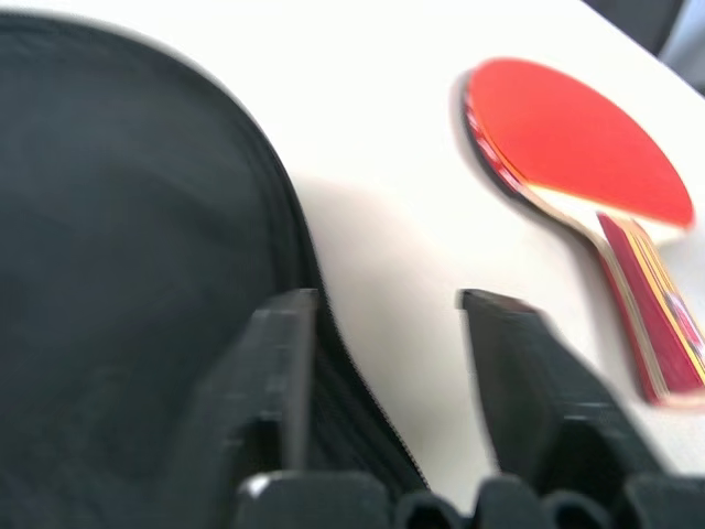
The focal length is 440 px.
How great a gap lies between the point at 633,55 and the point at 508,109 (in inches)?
9.21

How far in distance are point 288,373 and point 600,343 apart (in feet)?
0.554

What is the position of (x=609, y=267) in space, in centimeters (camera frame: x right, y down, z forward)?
(12.2, 0.0, 20.4)

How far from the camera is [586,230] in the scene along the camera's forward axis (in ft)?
0.690

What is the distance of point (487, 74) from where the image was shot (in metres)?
0.272

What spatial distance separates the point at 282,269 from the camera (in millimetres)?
153

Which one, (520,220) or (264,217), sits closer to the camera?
(264,217)

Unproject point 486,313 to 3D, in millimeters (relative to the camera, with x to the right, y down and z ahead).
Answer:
(25, 9, 82)

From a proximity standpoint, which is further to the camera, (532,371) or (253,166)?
(253,166)

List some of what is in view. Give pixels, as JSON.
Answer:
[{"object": "table tennis paddle", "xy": [573, 132]}]

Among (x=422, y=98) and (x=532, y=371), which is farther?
(x=422, y=98)

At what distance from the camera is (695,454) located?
0.163m

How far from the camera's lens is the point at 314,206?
0.576 feet

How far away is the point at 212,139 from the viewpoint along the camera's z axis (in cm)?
17.9

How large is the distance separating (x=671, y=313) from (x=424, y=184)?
119 mm

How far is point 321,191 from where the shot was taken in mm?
182

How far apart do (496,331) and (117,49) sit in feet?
0.662

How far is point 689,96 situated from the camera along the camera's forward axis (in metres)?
0.367
